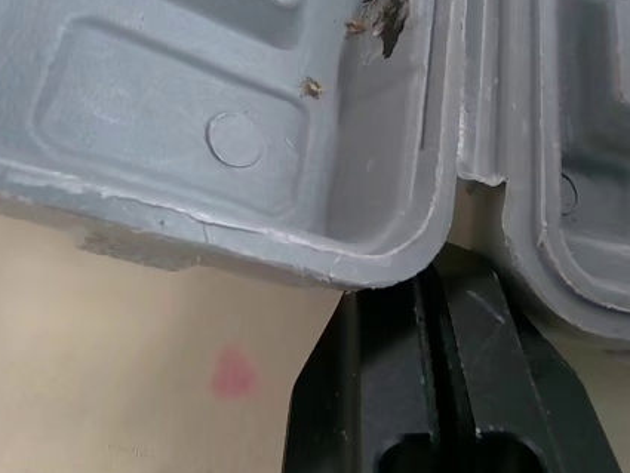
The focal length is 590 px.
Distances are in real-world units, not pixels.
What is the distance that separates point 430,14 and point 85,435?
0.09m

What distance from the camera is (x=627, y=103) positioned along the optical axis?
0.315ft

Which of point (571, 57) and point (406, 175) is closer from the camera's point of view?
point (406, 175)

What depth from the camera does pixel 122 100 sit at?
0.273 feet

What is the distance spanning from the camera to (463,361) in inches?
2.45

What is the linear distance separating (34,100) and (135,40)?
1.7 centimetres

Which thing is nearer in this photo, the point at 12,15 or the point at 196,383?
the point at 12,15

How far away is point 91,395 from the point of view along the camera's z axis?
102mm

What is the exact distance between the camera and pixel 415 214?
0.238 ft

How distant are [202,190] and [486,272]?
4.1cm

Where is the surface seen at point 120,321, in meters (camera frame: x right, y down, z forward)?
(-0.033, 0.014, 0.104)

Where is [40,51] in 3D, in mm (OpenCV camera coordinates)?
(-37, -25, 80)

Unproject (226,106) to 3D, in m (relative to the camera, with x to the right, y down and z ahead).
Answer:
(-0.013, -0.020, 0.090)

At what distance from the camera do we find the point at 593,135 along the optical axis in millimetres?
99

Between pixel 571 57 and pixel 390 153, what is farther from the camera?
pixel 571 57

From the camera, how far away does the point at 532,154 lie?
2.96 inches

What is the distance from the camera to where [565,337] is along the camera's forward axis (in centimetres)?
8.1

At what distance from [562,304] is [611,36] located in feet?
0.18

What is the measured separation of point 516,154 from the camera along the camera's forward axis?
0.245 feet

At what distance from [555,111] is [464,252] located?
0.076 feet

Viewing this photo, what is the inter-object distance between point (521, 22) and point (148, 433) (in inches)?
3.47
